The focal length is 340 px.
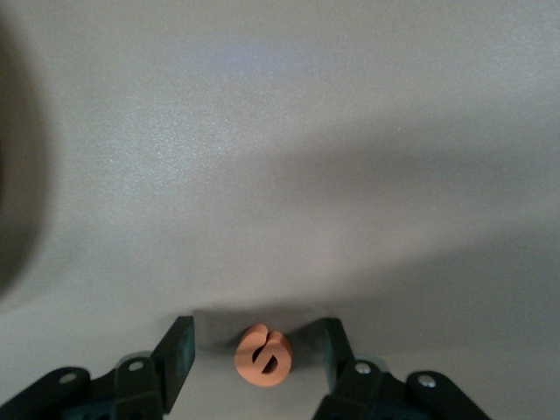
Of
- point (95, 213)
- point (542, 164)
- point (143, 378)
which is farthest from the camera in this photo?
point (95, 213)

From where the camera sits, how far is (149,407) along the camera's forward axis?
0.088 metres

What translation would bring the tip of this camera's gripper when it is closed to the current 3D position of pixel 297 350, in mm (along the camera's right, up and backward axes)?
(18, -4, 8)

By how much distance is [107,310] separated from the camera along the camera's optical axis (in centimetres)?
16.2

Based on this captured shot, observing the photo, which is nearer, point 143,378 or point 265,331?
point 143,378

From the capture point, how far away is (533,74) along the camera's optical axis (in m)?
0.127

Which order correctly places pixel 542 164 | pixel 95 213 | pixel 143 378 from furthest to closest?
pixel 95 213 > pixel 542 164 > pixel 143 378

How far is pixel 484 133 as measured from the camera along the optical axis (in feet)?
0.433

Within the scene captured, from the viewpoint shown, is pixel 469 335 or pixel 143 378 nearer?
pixel 143 378

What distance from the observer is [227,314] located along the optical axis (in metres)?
0.156

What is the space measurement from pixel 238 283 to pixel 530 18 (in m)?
0.155

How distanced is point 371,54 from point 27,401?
162mm

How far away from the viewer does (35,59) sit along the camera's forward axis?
14.6 centimetres

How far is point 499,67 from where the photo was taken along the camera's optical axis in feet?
0.419

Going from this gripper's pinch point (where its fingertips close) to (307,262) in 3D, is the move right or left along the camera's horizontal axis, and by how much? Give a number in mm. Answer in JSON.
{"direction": "right", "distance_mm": 22}

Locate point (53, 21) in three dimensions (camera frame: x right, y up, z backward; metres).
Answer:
(-0.097, 0.081, -0.143)

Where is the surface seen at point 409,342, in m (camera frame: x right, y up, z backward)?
(0.057, -0.058, -0.149)

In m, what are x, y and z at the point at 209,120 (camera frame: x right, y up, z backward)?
(-0.031, 0.038, -0.142)

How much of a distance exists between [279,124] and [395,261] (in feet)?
0.247

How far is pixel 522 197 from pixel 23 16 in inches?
8.71

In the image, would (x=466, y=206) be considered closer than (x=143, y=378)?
No

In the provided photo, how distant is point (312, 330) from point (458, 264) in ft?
0.225

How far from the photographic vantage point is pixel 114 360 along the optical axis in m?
0.167

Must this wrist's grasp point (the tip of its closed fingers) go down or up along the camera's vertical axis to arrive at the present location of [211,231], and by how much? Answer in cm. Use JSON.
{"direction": "up", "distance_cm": 5.1}

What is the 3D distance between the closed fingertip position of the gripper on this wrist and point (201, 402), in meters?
0.045

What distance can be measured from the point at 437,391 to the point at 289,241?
0.076 meters

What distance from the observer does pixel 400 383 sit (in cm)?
11.2
